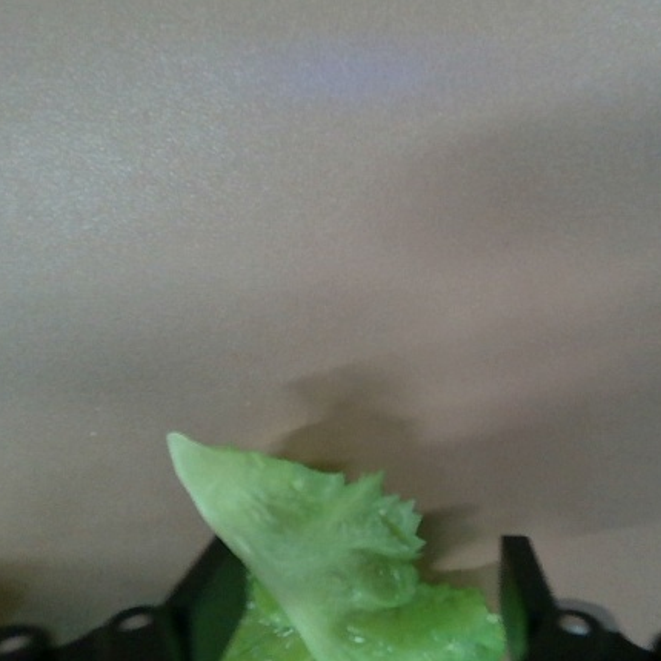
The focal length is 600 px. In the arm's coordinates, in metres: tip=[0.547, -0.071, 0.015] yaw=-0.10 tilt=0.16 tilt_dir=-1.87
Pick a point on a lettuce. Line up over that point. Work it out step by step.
Lettuce: pixel (342, 631)
Where the gripper would land: (376, 561)
Error right in the picture ≈ -0.009 m
Error up in the picture ≈ -0.014 m
Picture right, in the arm's axes = (cos(yaw), sin(yaw)) = (cos(-0.10), sin(-0.10)) = (0.995, -0.100)
Picture up, in the arm's axes = (-sin(yaw), cos(yaw)) = (0.100, 0.995)
Move = error right × picture right + error up × picture up = -0.009 × (0.995, -0.100) + (-0.014) × (0.100, 0.995) = (-0.010, -0.013) m
Goal = tip + move = (0.547, -0.071) + (-0.010, -0.013) = (0.537, -0.084) m
Distance to move = √((-0.010)² + (-0.013)²) = 0.016 m
Lined up before the move (within 0.02 m)? 0.016 < 0.02, so yes
